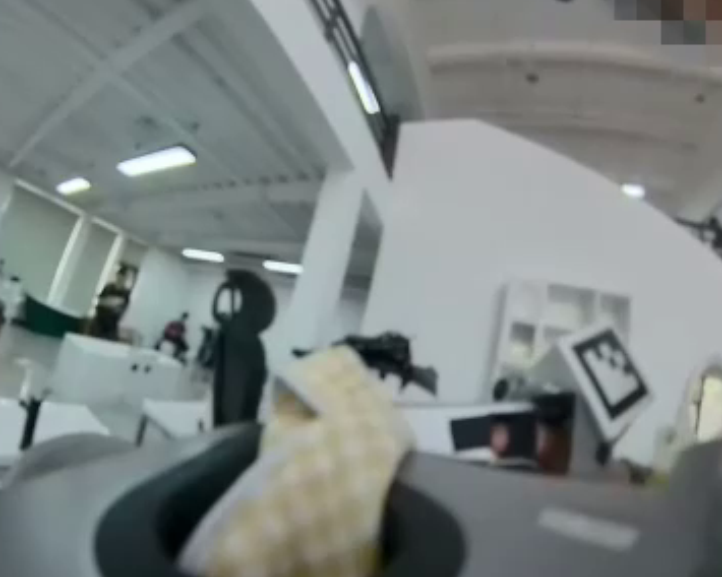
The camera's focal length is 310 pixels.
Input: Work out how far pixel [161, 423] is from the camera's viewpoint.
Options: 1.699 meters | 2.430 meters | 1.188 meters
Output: 1.188 meters
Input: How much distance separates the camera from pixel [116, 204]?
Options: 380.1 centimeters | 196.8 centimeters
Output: 380.1 centimeters
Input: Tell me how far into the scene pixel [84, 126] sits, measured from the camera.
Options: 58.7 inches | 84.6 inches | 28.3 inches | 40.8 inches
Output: 84.6 inches
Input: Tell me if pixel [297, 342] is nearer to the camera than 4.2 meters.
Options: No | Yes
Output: Yes
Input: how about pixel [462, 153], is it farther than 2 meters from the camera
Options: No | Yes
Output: Yes
